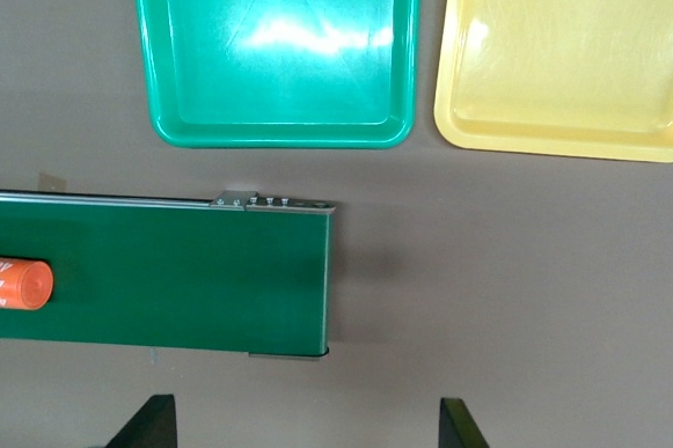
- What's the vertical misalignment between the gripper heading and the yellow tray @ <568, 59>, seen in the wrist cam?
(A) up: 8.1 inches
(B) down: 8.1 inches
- A
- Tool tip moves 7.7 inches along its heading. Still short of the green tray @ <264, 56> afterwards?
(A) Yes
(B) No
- A
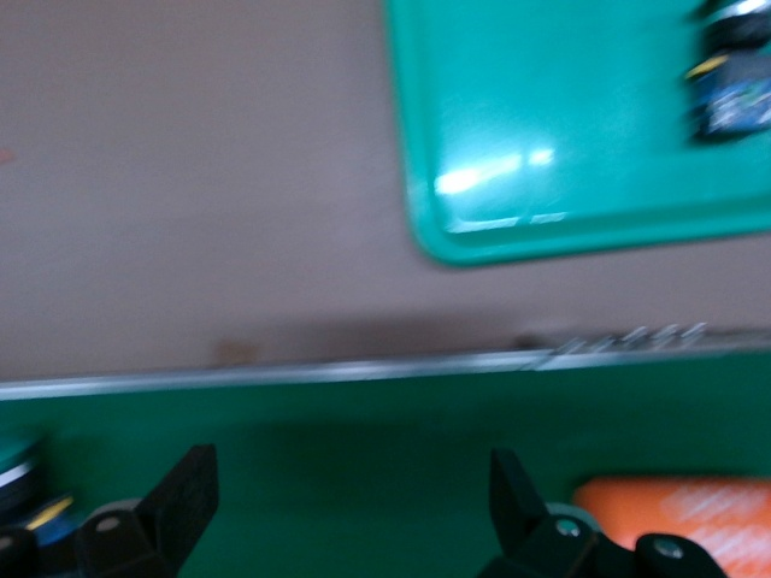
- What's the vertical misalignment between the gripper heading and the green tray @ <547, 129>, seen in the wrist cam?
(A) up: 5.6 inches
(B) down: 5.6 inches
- A
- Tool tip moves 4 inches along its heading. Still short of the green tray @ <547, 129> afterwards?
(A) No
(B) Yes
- B
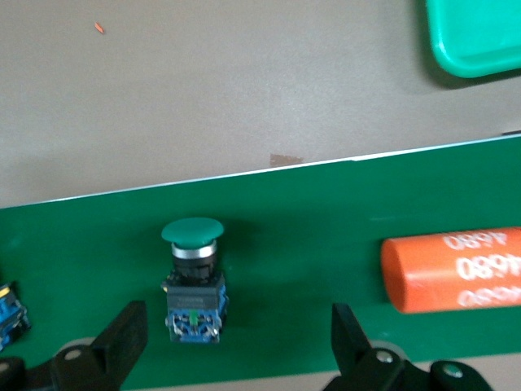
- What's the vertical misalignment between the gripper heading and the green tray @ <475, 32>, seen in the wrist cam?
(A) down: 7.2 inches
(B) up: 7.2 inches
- B
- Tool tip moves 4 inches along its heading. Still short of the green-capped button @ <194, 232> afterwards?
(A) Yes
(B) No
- B
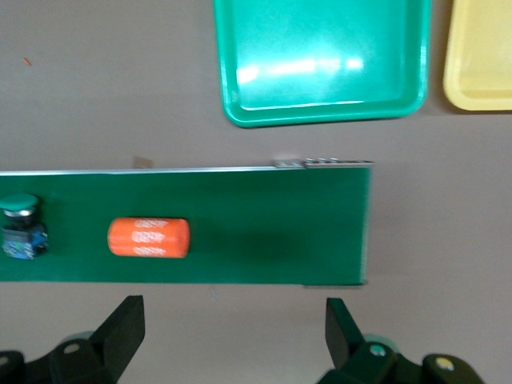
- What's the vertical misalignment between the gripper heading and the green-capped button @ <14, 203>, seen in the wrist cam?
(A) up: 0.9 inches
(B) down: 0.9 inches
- A
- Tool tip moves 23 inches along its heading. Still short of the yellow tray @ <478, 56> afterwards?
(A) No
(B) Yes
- A
